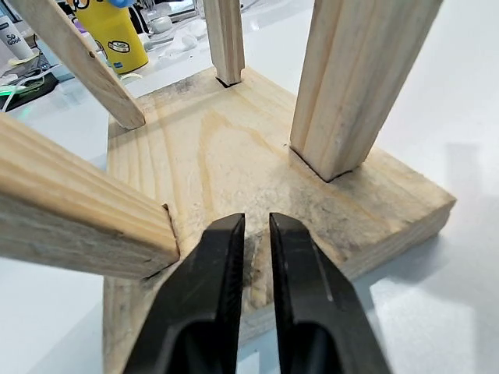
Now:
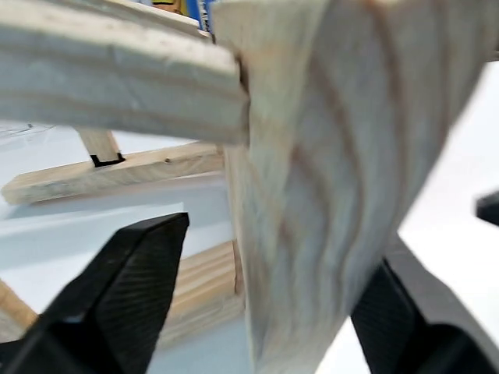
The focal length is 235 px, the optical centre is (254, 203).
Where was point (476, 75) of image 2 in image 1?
out of view
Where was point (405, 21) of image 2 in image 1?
out of view
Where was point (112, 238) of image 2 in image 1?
on the gripper
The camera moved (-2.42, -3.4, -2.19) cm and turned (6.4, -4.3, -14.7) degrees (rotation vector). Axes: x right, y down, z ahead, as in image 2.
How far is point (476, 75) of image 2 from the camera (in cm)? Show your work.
In image 1: out of view, so can't triangulate
Estimated depth: about 3.9 cm
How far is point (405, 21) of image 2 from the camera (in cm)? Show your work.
In image 1: out of view, so can't triangulate
Estimated depth: about 3.4 cm
